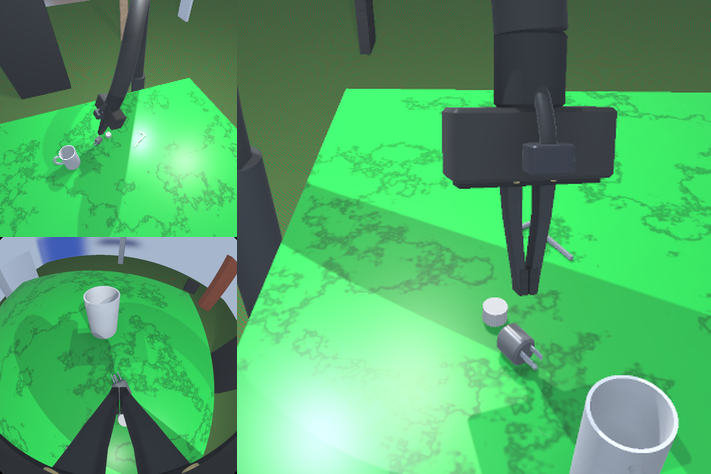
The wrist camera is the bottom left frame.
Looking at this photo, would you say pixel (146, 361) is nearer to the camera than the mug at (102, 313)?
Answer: nope
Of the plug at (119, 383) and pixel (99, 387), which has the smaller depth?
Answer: the plug at (119, 383)
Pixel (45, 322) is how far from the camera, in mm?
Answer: 247 mm
